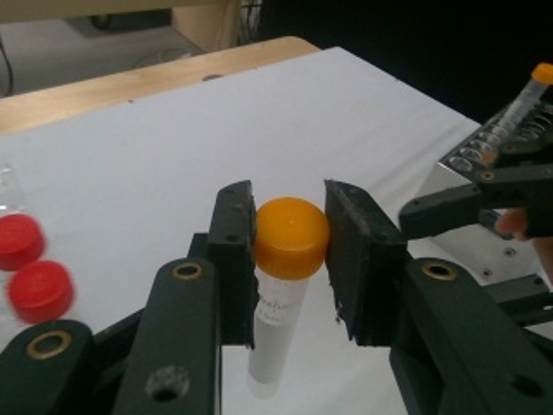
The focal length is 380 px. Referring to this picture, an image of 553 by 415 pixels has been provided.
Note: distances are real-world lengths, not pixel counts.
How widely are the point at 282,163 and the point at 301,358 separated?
211mm

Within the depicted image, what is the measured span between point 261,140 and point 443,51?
817 mm

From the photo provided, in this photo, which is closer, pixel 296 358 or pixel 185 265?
pixel 185 265

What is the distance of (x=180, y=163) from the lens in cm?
37.4

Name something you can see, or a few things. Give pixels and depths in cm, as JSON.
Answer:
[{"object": "orange-capped tube", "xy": [279, 300], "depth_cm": 11.4}, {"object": "red caps", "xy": [40, 289], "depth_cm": 12.4}]

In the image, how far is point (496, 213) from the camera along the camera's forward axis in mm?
320

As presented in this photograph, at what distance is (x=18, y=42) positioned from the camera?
1.766 meters

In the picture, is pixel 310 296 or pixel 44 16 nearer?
pixel 310 296

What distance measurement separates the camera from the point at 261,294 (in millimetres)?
114

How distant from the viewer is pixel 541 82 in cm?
37.1

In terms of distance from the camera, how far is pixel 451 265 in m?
0.076

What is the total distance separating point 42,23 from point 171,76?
200.2 cm

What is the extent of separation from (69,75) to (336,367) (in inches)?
72.75

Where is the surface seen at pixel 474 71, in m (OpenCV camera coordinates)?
(0.495, -0.341, 0.974)

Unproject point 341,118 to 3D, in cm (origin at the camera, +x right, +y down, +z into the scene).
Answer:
(8.3, -11.6, 49.5)

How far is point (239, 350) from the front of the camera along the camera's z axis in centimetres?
25.4

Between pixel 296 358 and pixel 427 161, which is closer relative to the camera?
pixel 296 358

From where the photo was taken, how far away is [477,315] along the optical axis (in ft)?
0.202
